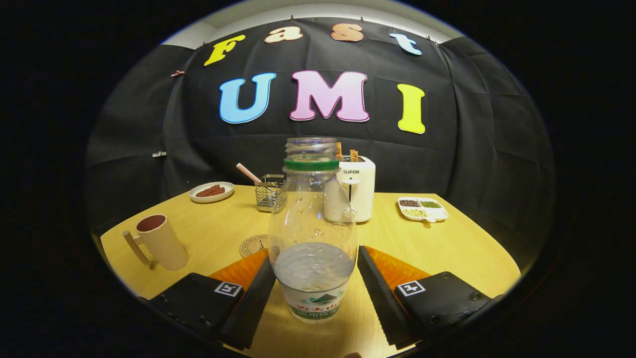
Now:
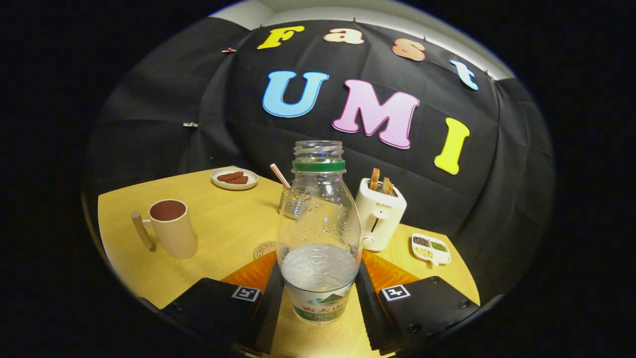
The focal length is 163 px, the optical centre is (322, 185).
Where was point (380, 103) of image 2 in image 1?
[330, 86]
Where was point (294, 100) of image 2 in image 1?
[249, 104]
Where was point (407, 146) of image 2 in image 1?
[367, 118]
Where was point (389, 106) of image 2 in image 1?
[339, 87]
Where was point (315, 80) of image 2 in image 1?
[264, 81]
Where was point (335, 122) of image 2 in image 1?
[292, 114]
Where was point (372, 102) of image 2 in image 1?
[322, 87]
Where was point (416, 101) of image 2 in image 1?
[364, 76]
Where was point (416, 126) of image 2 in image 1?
[370, 98]
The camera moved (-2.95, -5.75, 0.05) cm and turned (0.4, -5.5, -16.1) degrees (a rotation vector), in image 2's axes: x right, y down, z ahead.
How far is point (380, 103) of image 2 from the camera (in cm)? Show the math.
In image 1: (330, 86)
Lens distortion: too large to triangulate
Depth by eye: about 60.2 cm
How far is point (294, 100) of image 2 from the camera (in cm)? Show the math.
In image 1: (249, 104)
Lens distortion: too large to triangulate
Depth by eye: about 67.5 cm
